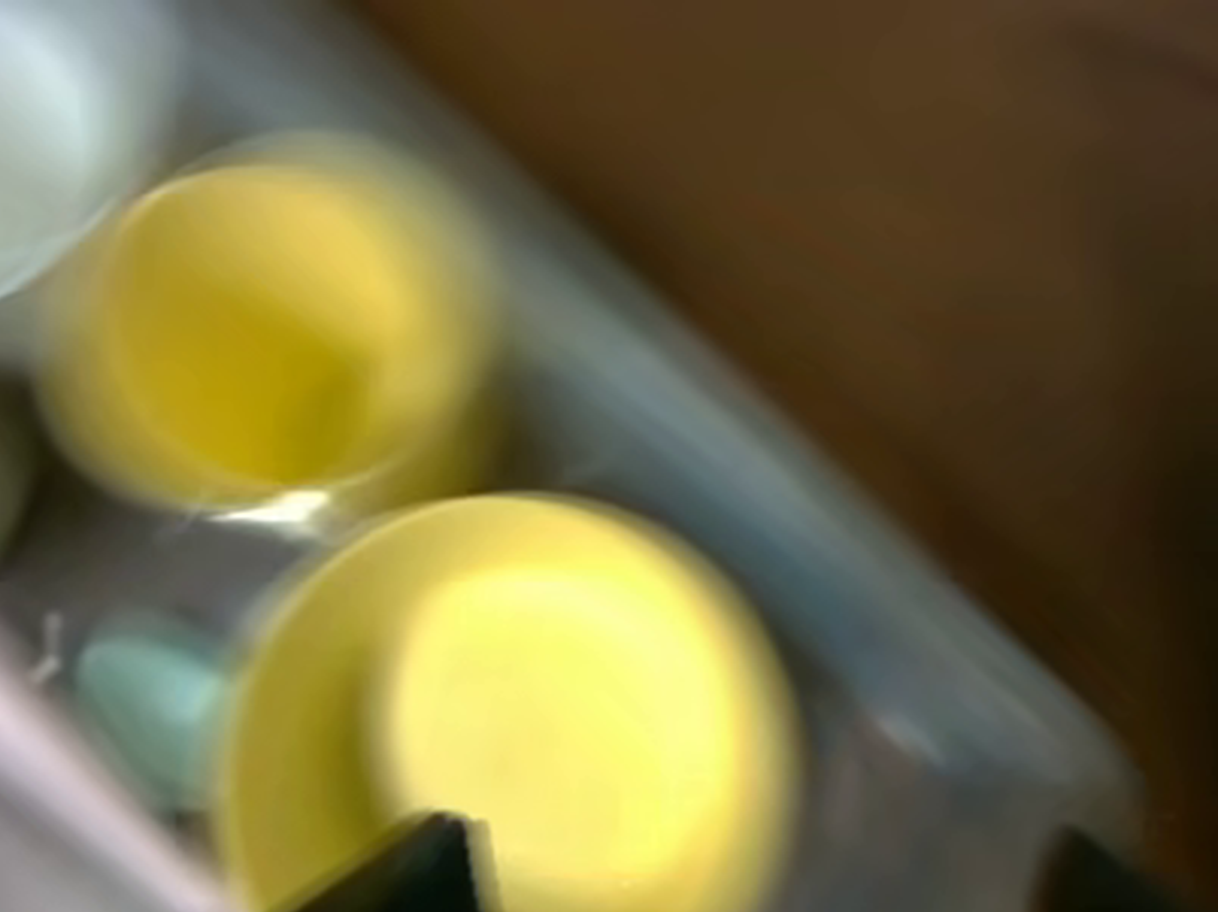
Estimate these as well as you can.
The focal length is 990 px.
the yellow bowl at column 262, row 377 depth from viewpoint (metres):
0.225
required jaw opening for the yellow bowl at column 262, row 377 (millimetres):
88
